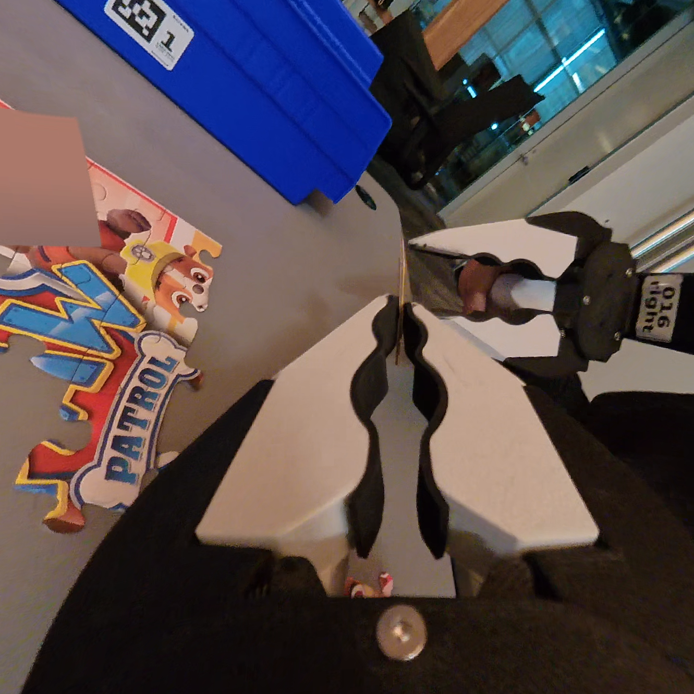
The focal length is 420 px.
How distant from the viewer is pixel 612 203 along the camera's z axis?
2.62 m

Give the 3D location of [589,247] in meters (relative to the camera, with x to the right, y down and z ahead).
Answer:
(0.142, -0.058, 0.224)

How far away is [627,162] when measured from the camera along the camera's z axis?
2.45 m

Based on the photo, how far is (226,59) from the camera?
27.5 cm

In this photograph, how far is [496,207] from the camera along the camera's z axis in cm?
351.0

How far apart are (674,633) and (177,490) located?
0.08 meters

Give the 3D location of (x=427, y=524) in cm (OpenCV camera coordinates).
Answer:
(4.5, 9.5, 22.2)

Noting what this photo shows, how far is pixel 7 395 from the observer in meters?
0.15

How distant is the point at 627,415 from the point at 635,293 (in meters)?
0.17

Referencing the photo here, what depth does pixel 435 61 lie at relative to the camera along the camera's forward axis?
2.34 metres

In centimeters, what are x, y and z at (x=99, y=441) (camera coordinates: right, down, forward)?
(-8.0, 3.1, 15.6)

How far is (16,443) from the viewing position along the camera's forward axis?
0.14m

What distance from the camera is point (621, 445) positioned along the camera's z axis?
13.10 inches

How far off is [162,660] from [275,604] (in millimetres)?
13

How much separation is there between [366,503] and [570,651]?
0.118ft

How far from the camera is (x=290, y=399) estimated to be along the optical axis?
9.4cm
